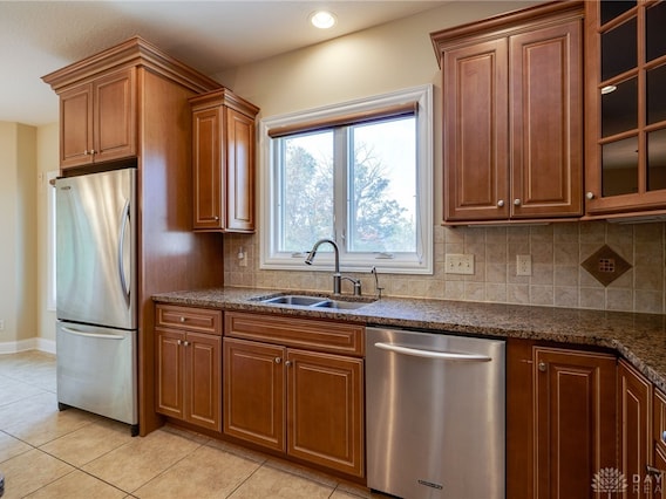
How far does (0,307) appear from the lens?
4272 millimetres

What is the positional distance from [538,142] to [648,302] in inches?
39.1

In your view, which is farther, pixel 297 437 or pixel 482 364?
pixel 297 437

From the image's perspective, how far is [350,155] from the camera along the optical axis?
2.54m

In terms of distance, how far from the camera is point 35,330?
4498 millimetres

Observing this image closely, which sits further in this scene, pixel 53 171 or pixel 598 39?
pixel 53 171

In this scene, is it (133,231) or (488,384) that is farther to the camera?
(133,231)

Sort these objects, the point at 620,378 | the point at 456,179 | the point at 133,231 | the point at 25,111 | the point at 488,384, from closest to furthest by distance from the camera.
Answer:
1. the point at 620,378
2. the point at 488,384
3. the point at 456,179
4. the point at 133,231
5. the point at 25,111

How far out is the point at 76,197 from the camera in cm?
256

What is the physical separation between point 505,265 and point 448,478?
1.16 meters

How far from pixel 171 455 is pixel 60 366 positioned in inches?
50.3

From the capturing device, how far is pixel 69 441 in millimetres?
2308

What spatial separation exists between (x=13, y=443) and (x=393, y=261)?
274 cm

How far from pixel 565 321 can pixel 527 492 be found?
74 centimetres

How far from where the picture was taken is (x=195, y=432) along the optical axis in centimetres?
237

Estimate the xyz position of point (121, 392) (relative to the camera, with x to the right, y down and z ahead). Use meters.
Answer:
(-1.43, 0.98, 2.38)

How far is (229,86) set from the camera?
3043 millimetres

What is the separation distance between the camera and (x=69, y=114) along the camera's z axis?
8.85 feet

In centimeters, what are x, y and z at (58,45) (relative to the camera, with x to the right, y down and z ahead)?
(-208, -155, 267)

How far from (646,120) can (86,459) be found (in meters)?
3.32

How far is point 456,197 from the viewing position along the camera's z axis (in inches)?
71.7

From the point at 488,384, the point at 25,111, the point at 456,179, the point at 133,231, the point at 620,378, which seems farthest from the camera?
the point at 25,111

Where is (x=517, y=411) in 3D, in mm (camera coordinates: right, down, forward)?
(781, 686, 1407)
